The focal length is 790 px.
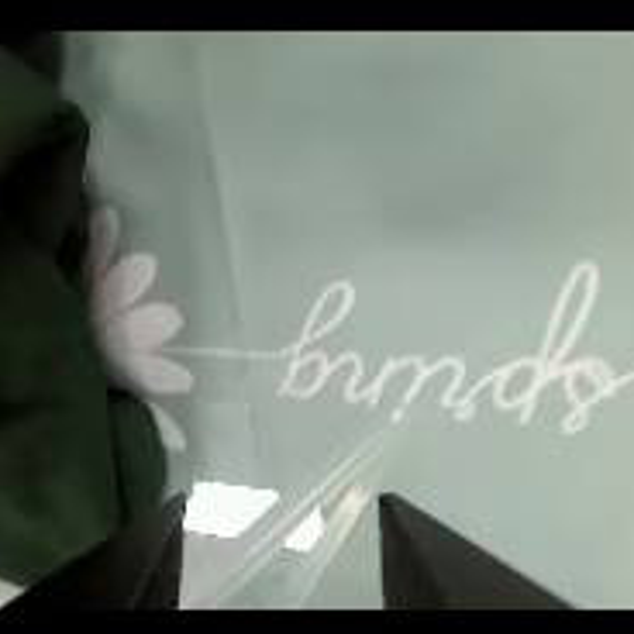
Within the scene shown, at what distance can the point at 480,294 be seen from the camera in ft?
0.683

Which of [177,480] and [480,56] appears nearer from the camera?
[480,56]

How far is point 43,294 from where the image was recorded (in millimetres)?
261

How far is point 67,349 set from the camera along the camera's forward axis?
263mm

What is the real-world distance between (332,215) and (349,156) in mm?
17

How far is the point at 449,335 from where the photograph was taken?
21.6 centimetres

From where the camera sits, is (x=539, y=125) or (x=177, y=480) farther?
(x=177, y=480)

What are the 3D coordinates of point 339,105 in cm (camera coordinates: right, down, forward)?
(0.6, -5.6, 21.2)

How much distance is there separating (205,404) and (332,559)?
68 mm

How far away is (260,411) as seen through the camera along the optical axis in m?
0.256

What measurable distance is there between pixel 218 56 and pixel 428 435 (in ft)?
0.404

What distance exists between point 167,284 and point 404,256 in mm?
85

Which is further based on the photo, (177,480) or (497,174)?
(177,480)

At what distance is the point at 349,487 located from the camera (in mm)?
248

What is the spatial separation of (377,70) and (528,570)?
0.144m

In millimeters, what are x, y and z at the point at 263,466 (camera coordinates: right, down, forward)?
(-18, 50, 263)

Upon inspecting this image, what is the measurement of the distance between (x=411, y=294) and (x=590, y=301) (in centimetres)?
4.6

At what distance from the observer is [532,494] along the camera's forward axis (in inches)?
8.60

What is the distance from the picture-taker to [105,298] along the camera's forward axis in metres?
0.273

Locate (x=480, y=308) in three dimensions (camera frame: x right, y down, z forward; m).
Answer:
(0.043, -0.002, 0.209)

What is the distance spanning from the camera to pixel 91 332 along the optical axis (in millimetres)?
274
